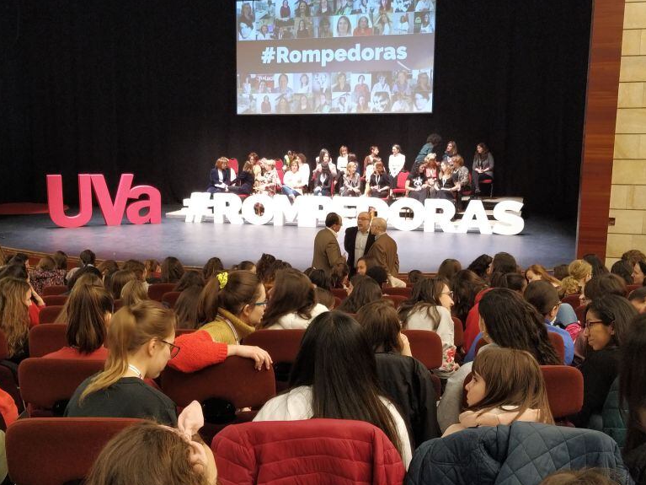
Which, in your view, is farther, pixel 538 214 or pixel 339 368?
pixel 538 214

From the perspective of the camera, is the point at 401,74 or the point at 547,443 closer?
the point at 547,443

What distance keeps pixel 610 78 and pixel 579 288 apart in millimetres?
3359

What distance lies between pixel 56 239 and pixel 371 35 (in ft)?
23.4

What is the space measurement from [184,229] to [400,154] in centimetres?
490

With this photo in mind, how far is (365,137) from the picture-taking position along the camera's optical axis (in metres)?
14.7

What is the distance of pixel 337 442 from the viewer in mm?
1686

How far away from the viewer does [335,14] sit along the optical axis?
13657 mm

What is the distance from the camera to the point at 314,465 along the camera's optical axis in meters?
1.70

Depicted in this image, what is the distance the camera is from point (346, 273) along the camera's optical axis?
7.26 metres

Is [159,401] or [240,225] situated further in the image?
[240,225]

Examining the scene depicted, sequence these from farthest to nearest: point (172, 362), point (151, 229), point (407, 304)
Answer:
point (151, 229) > point (407, 304) > point (172, 362)

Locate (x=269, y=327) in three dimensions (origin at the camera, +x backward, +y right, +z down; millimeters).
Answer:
(-3469, -275, 433)

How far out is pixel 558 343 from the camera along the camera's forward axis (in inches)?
132

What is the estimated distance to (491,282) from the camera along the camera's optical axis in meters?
5.03

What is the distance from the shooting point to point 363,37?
1357 centimetres

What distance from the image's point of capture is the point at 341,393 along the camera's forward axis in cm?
205

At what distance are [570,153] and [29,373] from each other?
41.9 ft

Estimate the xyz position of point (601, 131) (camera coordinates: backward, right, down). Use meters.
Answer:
(-8.13, 3.22, -1.28)

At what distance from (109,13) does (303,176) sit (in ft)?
19.4

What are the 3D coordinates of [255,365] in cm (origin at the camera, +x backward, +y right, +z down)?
(-271, -27, 49)

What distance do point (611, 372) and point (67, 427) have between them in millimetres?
2086

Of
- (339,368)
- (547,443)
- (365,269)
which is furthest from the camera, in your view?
(365,269)
